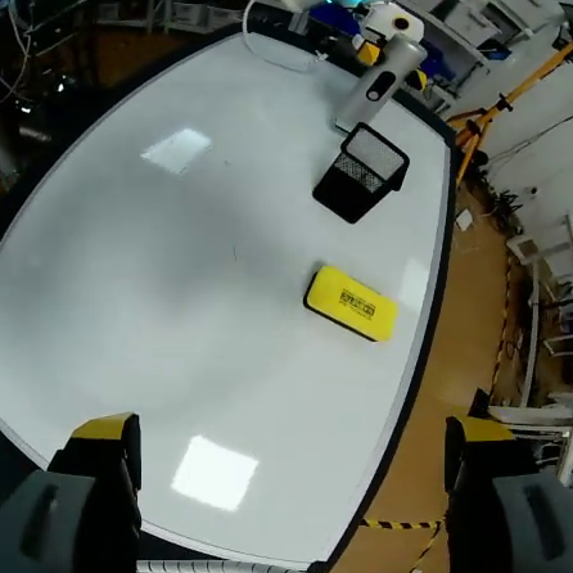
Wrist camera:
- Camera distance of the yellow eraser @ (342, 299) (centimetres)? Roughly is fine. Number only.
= 30
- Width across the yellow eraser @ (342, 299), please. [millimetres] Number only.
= 52
